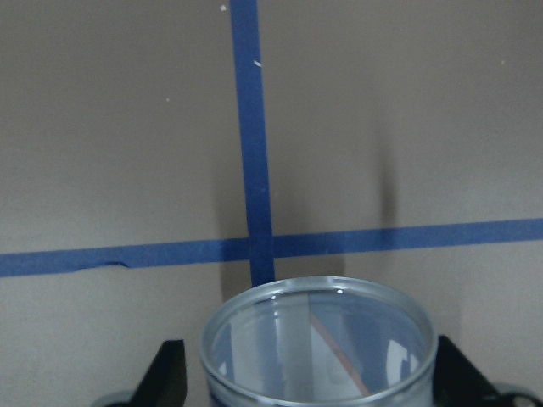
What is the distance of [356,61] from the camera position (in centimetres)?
15.2

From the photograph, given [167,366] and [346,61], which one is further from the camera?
[346,61]

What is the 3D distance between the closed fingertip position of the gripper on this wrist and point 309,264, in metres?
0.03

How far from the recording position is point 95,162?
0.505ft

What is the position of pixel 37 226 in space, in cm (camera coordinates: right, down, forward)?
(-9.4, 0.9, 15.8)

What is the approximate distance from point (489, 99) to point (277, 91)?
0.09 m

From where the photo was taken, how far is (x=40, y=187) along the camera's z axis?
0.507ft

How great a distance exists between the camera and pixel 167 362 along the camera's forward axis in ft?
0.42

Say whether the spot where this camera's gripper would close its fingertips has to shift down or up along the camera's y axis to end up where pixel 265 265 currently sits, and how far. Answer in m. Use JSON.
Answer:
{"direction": "up", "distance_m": 0.032}

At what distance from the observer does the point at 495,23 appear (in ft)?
0.50

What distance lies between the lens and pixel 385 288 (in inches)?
6.37

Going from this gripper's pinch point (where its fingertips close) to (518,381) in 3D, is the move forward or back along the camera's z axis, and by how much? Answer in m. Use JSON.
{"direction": "forward", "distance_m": 0.028}

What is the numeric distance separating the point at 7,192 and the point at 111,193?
40 mm

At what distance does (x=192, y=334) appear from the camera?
172 millimetres

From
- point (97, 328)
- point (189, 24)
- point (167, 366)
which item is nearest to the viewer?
point (167, 366)

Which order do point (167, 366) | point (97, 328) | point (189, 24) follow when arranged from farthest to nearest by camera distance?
point (97, 328) → point (189, 24) → point (167, 366)

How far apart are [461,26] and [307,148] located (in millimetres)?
75

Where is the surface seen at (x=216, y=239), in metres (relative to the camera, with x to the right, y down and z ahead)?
(-0.023, 0.014, 0.163)

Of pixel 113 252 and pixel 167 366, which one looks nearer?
pixel 167 366

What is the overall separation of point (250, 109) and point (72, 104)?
67mm

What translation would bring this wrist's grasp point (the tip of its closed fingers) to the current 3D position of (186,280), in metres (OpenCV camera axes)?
(-0.049, -0.026, 0.006)

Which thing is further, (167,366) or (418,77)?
(418,77)

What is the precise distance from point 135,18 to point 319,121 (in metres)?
0.08

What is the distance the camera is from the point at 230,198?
160 mm

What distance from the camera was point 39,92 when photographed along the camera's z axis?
0.15 meters

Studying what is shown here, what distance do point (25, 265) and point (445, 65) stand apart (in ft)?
0.61

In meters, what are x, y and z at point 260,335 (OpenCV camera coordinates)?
(-0.005, 0.051, 0.155)
